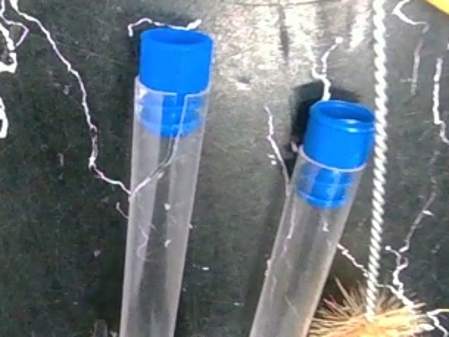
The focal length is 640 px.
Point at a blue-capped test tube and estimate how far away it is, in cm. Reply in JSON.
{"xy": [337, 144], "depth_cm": 11.8}
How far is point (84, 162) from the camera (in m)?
0.129
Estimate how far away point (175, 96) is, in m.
0.110
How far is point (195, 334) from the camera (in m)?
0.148
